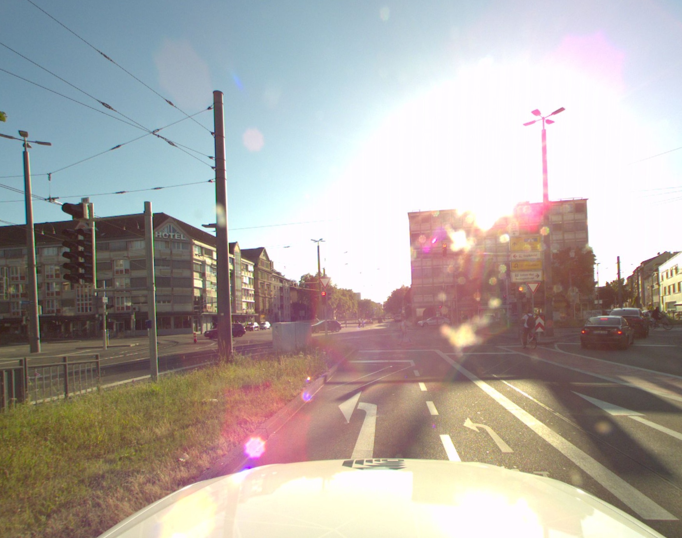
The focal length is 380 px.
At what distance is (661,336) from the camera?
68.7 feet

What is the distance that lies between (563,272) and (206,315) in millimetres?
60157

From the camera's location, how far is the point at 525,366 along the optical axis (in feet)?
34.6

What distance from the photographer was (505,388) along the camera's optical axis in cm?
737

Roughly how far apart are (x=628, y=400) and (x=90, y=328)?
76.4 meters

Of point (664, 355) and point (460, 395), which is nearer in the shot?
point (460, 395)

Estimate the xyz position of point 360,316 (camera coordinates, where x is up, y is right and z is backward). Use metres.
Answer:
(-8.67, 3.80, -69.10)

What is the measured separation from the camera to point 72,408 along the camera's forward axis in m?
5.44

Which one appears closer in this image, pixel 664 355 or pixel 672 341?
pixel 664 355

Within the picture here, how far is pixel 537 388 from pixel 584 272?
2167 inches

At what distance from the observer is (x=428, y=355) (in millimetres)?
14514

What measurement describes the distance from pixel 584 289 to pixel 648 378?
52.4 metres

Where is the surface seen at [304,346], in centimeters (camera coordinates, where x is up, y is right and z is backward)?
(-295, -134, -1442)

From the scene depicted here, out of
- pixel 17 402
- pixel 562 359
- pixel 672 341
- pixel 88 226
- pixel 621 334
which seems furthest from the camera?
pixel 672 341

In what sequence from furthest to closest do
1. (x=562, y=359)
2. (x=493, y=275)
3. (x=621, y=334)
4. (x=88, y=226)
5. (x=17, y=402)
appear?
1. (x=493, y=275)
2. (x=621, y=334)
3. (x=562, y=359)
4. (x=88, y=226)
5. (x=17, y=402)

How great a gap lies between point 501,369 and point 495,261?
187 feet

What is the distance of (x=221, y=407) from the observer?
6.08 metres

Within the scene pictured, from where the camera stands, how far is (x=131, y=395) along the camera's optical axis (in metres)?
7.38

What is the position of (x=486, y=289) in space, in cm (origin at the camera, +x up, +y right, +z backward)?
(-349, 2485, -6232)

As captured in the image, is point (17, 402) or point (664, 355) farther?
point (664, 355)

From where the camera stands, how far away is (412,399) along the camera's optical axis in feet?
21.9

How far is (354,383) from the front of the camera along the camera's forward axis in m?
8.69

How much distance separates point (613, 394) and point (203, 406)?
7430mm
